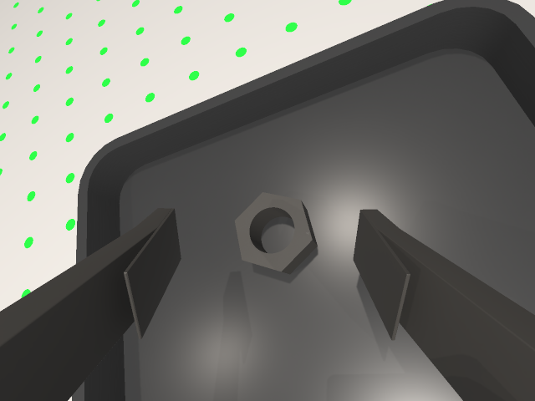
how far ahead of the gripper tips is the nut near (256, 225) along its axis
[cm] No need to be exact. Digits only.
5
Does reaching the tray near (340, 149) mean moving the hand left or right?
right
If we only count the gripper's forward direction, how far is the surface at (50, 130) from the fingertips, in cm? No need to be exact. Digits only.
18
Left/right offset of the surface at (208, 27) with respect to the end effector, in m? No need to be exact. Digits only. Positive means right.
-0.05
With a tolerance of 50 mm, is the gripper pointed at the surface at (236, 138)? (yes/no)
yes
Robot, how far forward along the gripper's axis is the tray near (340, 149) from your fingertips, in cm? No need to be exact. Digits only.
7
